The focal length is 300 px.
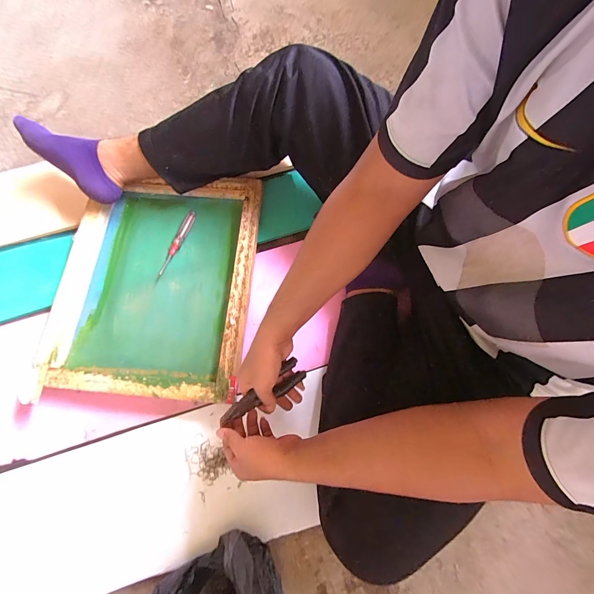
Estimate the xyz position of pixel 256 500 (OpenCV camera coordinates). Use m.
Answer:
(-0.071, 0.355, 0.531)

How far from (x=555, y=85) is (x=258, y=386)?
0.437 meters

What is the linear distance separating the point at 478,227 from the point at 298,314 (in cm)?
24.2

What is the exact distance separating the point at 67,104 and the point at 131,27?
10.96 inches

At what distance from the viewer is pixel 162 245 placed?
2.112 feet

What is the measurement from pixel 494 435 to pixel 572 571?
464 millimetres

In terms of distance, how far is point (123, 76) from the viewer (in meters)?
0.781

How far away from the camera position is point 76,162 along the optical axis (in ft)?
1.952

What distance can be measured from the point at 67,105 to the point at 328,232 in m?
0.812

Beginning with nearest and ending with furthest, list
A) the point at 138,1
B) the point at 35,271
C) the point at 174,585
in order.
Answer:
the point at 174,585 → the point at 35,271 → the point at 138,1

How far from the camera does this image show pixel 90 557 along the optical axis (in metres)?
0.505

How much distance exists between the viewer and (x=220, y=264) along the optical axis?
65.3 centimetres

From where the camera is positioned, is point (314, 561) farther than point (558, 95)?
Yes

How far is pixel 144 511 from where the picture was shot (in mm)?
527

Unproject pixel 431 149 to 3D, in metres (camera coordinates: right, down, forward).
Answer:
(0.127, -0.140, 0.289)

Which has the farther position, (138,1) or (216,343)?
(138,1)

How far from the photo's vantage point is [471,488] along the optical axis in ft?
1.022

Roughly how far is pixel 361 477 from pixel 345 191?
345 millimetres

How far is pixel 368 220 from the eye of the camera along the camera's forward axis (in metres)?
0.377

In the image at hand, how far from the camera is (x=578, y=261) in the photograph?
0.260 meters

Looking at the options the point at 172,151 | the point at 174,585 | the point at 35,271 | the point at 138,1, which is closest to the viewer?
the point at 174,585

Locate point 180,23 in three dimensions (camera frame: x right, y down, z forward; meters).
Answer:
(-0.320, -0.753, 0.838)

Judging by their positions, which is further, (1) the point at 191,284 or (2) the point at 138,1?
(2) the point at 138,1
